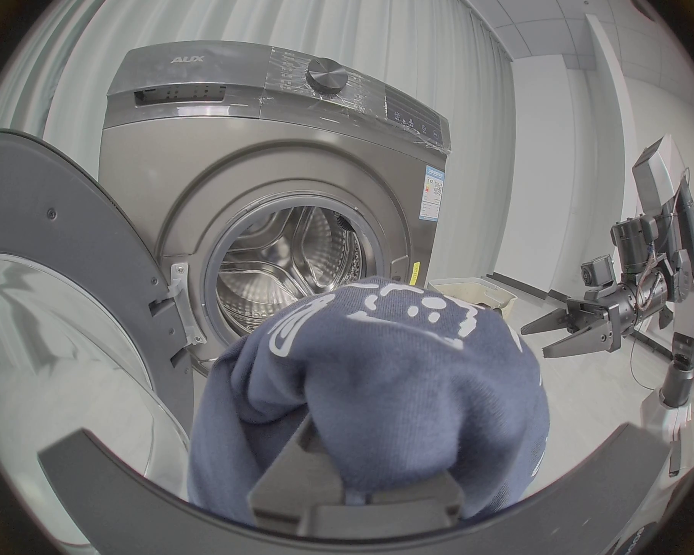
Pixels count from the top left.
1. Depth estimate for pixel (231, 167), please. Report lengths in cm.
20.7 centimeters
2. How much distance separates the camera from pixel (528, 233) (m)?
1.644 meters
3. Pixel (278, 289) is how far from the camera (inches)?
23.7 inches
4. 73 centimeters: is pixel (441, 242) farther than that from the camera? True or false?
True
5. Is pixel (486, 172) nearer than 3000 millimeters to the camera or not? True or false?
True
